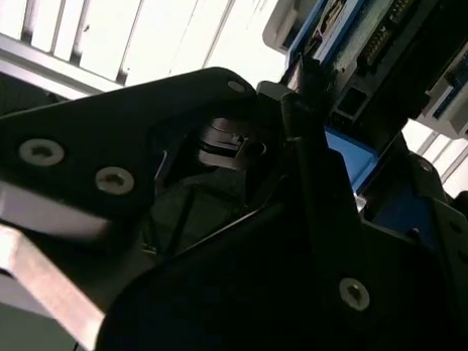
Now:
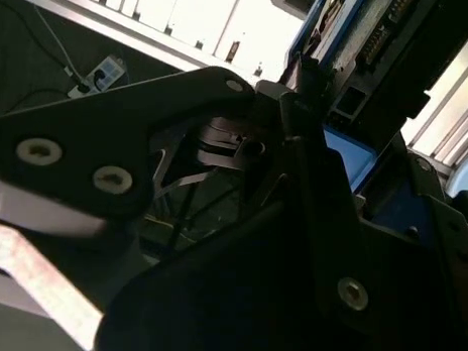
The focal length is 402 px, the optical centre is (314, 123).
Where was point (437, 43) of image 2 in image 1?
moved
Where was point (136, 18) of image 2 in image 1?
[76, 62]
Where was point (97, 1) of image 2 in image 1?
[18, 39]
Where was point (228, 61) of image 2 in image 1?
hidden
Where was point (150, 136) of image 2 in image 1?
on the gripper
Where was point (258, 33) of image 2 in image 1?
hidden
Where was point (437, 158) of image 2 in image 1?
out of view
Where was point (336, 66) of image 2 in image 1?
moved
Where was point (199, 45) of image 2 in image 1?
hidden
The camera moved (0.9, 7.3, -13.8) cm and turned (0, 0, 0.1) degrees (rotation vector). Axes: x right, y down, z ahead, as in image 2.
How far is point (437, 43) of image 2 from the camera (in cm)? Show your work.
Same point in image 1: it moved, so can't triangulate
Depth by eye ≈ 11.5 cm
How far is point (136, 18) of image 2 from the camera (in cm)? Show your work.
Same point in image 1: (76, 62)
Lens distortion: small
Corrected for the turn = (76, 62) rotated by (0, 0, -0.1) degrees = (76, 62)
Shift in x = 76 − 136 = -60 px
Pixels from centre = 76 − 314 = -238 px
Depth = (focal length × move right − pixels from centre × move ahead) / shift = (402 × 0.9 − (-238) × (-13.8)) / (-60) = (361.8 − 3284.4) / (-60) = -2922.6 / (-60) = 48.7 cm
